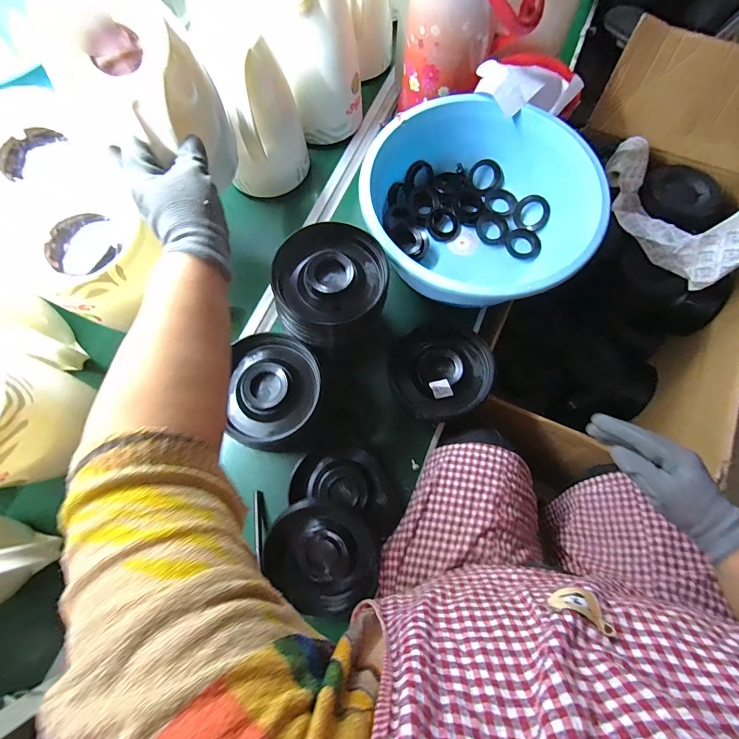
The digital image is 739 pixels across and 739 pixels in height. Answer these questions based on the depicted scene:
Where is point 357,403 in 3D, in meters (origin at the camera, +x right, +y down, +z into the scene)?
(-0.019, 0.056, 0.568)

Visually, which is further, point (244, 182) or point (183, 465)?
point (244, 182)

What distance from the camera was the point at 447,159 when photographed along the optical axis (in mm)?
667

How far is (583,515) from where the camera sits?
1.785 ft

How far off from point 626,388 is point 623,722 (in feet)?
2.719

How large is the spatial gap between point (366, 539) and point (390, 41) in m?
0.991

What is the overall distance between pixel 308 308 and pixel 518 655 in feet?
1.346

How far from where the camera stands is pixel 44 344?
0.490 m

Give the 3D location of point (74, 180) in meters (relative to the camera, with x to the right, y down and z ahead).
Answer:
(-0.418, -0.267, 0.499)

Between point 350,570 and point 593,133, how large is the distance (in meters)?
1.004

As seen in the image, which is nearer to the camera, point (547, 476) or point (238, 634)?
point (238, 634)

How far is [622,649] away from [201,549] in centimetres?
28.5

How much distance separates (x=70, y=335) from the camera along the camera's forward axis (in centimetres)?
59.7

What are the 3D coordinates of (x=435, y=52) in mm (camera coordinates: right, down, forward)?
(115, -551, 613)

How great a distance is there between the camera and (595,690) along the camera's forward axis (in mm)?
199

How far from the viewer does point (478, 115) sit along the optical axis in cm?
59.2

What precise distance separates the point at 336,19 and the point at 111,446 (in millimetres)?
715

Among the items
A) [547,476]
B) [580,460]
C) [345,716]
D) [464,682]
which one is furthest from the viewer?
[547,476]

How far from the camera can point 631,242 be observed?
2.403ft

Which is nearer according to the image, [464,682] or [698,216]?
[464,682]

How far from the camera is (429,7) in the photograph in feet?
1.839

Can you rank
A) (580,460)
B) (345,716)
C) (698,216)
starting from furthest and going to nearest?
1. (698,216)
2. (580,460)
3. (345,716)

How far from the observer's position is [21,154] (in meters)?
0.470
